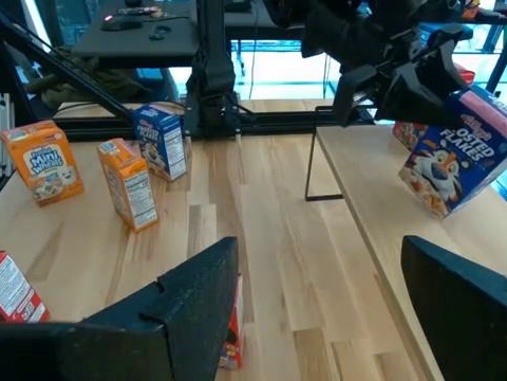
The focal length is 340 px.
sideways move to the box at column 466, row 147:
Right by 150 mm
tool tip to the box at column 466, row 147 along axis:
214 mm
